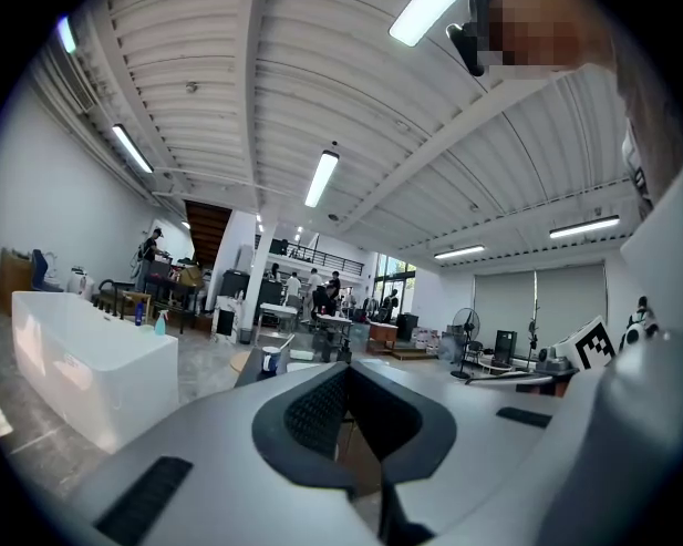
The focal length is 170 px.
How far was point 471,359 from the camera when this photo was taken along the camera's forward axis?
10.471 feet

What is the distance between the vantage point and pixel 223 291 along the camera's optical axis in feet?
10.091

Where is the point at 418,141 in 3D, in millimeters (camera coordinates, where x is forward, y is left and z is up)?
(1437, -823, 1432)

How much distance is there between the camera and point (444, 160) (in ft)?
5.103

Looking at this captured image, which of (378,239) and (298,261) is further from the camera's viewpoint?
(298,261)

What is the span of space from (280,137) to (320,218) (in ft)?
7.095

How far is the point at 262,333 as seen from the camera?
9.577 ft

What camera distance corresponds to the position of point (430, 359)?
12.613ft

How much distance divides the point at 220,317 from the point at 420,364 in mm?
4224

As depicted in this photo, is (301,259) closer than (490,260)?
No

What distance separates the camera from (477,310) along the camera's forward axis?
3.881 meters

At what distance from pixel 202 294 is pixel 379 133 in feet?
13.378

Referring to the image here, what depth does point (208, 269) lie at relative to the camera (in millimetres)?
3621

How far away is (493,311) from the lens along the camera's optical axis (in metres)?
3.492

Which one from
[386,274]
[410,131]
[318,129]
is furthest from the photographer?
[386,274]

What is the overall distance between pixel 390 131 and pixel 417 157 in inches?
16.34

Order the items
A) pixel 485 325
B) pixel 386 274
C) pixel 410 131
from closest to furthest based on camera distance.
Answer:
pixel 410 131
pixel 485 325
pixel 386 274

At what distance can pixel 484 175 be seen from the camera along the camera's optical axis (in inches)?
60.22

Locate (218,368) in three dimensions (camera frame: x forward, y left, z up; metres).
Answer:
(1.637, 1.539, -1.173)

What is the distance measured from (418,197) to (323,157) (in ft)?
5.174

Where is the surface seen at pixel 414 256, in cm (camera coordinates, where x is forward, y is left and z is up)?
(467.7, -215.6, 50.1)

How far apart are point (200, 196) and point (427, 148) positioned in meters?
4.158

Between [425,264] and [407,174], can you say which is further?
[425,264]
